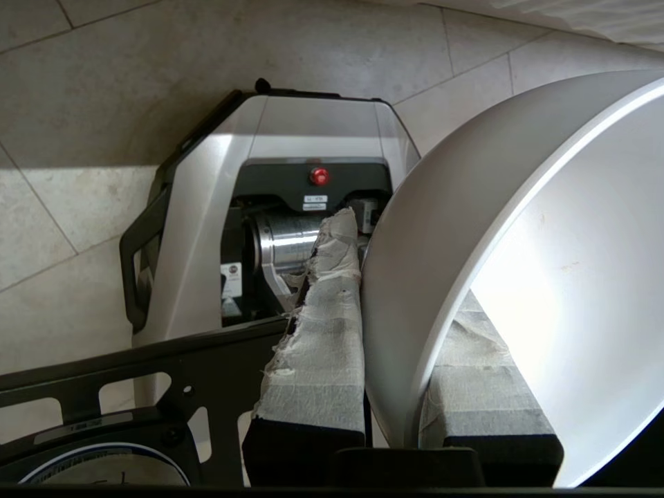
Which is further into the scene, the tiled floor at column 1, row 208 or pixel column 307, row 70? Pixel column 307, row 70 is deeper.
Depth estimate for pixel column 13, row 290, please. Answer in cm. It's about 79.6 cm away.
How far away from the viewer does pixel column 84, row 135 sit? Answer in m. Its depth is about 0.774 m.
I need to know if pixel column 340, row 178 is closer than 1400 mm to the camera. yes
